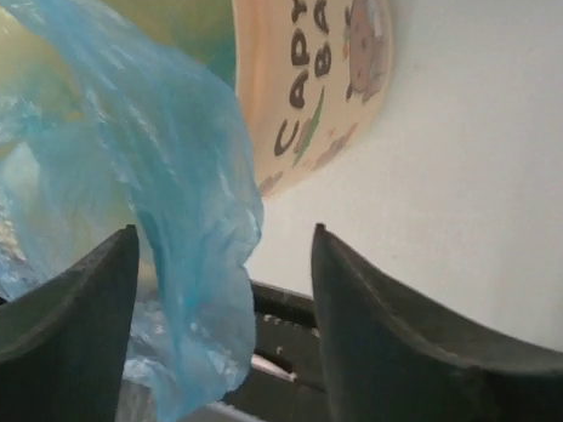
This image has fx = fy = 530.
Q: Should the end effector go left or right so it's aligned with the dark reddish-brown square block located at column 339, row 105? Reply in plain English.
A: I can't find the dark reddish-brown square block in this picture.
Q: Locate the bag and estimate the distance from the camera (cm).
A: column 160, row 132, 14.4 centimetres
